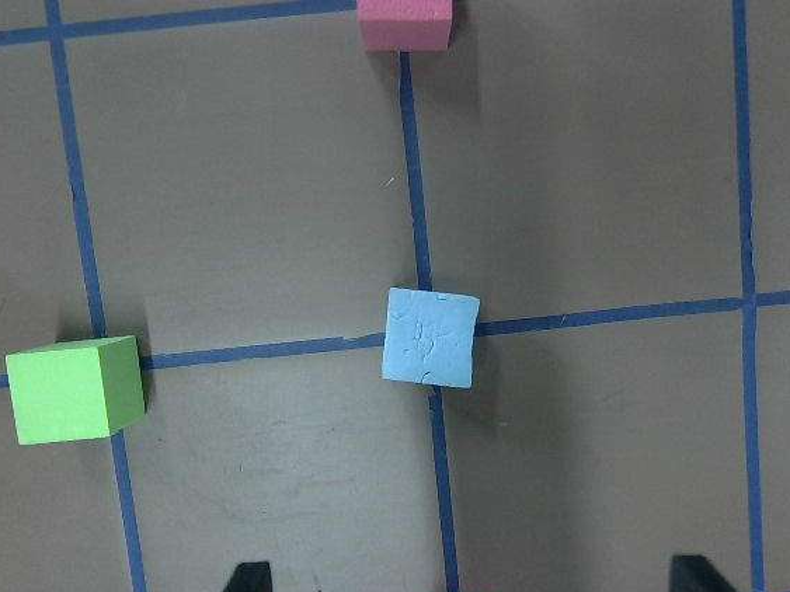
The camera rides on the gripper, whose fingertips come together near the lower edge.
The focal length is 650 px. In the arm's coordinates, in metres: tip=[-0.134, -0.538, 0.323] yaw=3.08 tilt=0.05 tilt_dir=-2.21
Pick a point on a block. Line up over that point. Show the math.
Block: pixel (73, 389)
Where the gripper would land: (424, 386)
Gap right in the image ≈ -0.227 m
Gap up in the image ≈ 0.013 m
Image right, in the arm's axes = (cos(yaw), sin(yaw)) = (cos(3.08), sin(3.08)) = (-0.998, 0.062)
Image up, in the arm's axes = (-sin(yaw), cos(yaw)) = (-0.062, -0.998)
Move = gap right × image right + gap up × image up = -0.227 × (-0.998, 0.062) + 0.013 × (-0.062, -0.998) = (0.226, -0.027) m
Goal = tip + move = (-0.134, -0.538) + (0.226, -0.027) = (0.092, -0.565) m
Length of the move = √(0.226² + (-0.027)²) = 0.228 m
Lined up already (within 0.02 m)? 0.228 ≥ 0.02, so no
